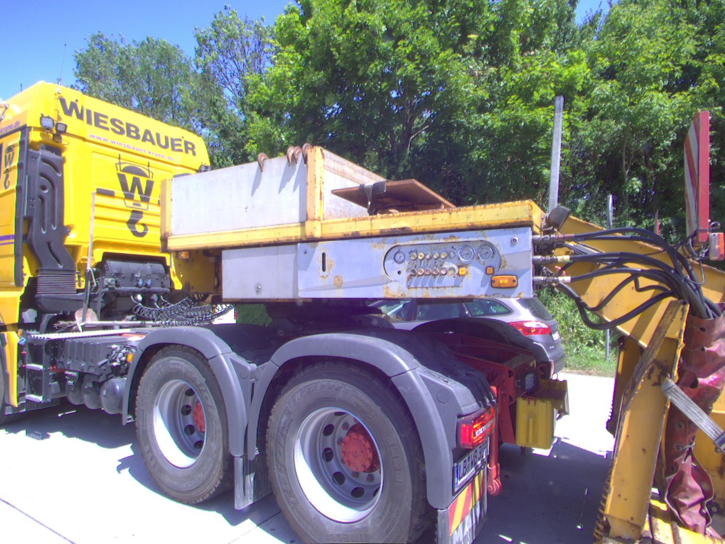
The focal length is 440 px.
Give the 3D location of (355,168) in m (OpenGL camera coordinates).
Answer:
(-0.04, 0.58, -2.60)

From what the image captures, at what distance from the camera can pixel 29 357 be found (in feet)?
14.3

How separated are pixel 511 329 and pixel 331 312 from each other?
6.14 feet

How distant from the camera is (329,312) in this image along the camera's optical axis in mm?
3068

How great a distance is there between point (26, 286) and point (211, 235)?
3.09m

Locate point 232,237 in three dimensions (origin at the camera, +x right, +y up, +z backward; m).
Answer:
(-0.80, 0.20, -2.73)

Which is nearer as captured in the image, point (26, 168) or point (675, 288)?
point (675, 288)

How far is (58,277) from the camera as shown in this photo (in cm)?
470

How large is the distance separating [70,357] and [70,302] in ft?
2.56

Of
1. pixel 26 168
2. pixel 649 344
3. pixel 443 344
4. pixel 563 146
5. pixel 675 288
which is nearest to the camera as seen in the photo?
pixel 675 288

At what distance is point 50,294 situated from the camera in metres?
4.64

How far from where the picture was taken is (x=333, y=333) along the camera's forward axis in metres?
3.51

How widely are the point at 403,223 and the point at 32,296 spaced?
4.69 metres

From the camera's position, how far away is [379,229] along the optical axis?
2.23 m

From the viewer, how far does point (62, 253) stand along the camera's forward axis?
4800 mm

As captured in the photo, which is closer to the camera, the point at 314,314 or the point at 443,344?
the point at 314,314

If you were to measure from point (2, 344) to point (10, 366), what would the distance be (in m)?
0.26

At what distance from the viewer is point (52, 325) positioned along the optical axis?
4.87 m

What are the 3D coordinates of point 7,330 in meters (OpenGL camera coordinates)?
(-3.70, -0.58, -4.60)

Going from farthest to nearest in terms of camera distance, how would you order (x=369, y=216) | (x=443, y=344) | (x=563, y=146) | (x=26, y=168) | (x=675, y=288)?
(x=26, y=168), (x=443, y=344), (x=369, y=216), (x=563, y=146), (x=675, y=288)

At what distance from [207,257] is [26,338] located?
269 cm

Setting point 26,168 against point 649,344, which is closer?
point 649,344

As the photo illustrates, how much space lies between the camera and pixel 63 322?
544 cm
